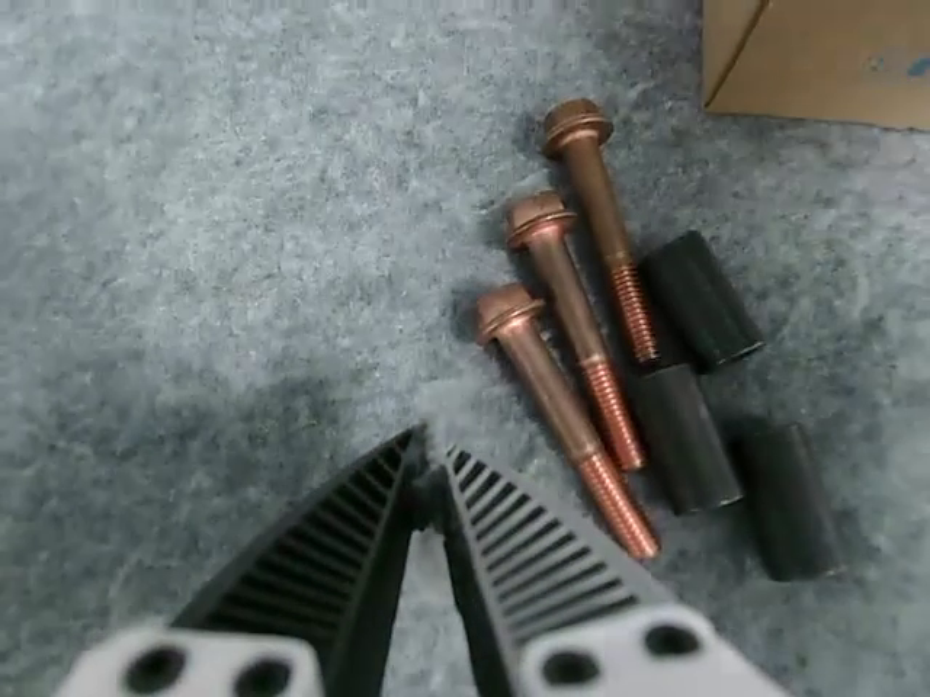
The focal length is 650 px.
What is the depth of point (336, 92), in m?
0.193
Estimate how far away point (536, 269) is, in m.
0.170
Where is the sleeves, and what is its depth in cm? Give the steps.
Pixel: (701, 302)
Edge pixels: (663, 246), (732, 362)
Span in pixels = √((732 - 663)² + (362 - 246)²) = 135 px
Physical span ≈ 3.3 cm
Depth = focal length · physical span / span in pixels = 650 · 3.3 / 135 = 15.9 cm
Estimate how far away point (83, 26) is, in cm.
20.2
